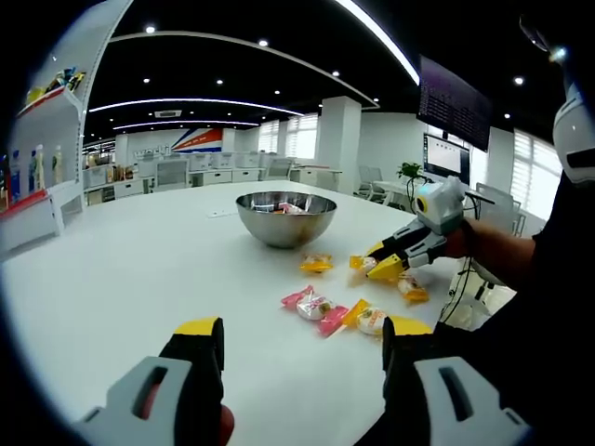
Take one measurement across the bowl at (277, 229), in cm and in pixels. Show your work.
Physical span ~ 15.7 cm
Opposite edges: (241, 219), (331, 219)
Span in pixels = 331 - 241 = 90 px
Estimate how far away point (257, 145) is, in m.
6.23
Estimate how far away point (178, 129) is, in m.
5.63
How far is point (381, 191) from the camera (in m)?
2.59
